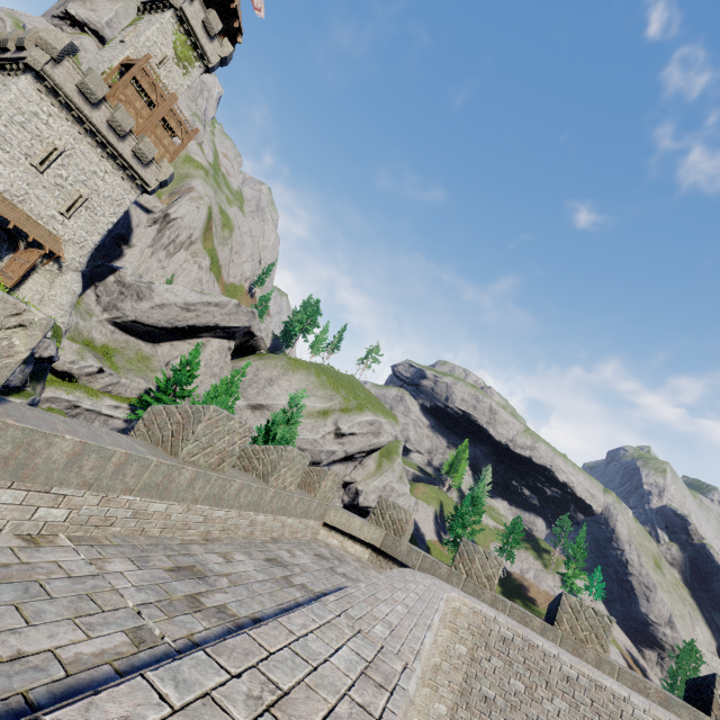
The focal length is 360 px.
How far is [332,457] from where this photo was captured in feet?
152

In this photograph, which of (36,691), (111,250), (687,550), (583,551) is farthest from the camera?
(687,550)

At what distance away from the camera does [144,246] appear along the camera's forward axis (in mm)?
56188

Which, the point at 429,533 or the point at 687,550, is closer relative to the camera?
the point at 429,533

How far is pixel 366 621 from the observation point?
10.4 ft

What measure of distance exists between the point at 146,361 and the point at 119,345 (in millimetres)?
3023

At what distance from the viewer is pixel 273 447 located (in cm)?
862

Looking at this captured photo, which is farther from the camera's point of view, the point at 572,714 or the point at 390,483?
the point at 390,483

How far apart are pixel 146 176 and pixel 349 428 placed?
34.4 m

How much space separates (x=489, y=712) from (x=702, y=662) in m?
84.1

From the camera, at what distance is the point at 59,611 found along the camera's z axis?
2.98m

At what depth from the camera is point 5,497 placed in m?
3.51

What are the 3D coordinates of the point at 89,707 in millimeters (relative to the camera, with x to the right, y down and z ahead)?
(-875, 1122, 1164)

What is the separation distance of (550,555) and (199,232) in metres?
91.0

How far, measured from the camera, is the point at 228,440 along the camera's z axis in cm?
652

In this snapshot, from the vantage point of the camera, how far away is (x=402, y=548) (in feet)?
38.1

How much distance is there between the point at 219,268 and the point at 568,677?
71626mm

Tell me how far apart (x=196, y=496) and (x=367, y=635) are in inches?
157

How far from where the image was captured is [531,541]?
77.2 m

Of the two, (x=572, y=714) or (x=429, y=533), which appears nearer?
(x=572, y=714)

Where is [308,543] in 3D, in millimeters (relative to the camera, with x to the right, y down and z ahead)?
(-1397, 5022, 9828)

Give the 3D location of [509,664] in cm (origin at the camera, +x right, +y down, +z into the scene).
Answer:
(280, 571, 676)

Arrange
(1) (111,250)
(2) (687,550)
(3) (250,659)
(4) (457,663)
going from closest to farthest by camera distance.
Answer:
1. (3) (250,659)
2. (4) (457,663)
3. (1) (111,250)
4. (2) (687,550)
